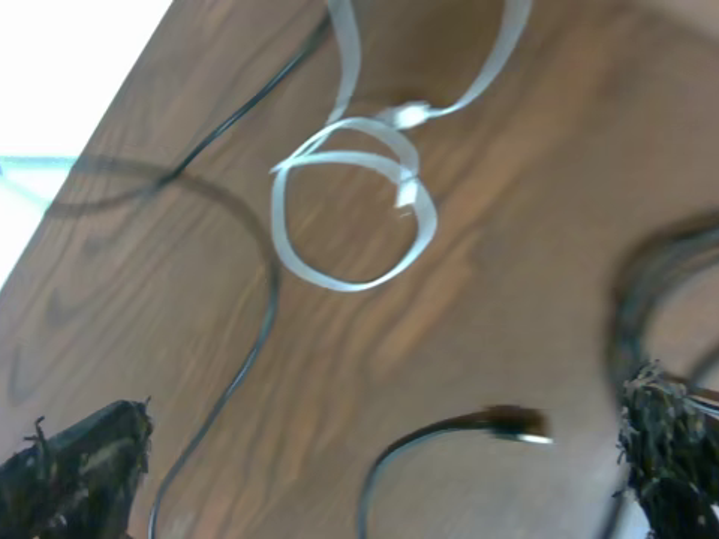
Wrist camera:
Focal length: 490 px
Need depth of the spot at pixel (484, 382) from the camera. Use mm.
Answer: I'd say 298 mm.
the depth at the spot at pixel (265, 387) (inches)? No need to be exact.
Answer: Close to 14 in.
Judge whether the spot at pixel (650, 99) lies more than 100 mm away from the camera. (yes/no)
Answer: Yes
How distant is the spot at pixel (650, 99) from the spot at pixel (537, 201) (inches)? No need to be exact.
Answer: Roughly 3 in in a straight line.
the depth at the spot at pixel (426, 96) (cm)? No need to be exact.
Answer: 32 cm, roughly.
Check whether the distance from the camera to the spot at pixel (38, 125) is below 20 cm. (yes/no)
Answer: No
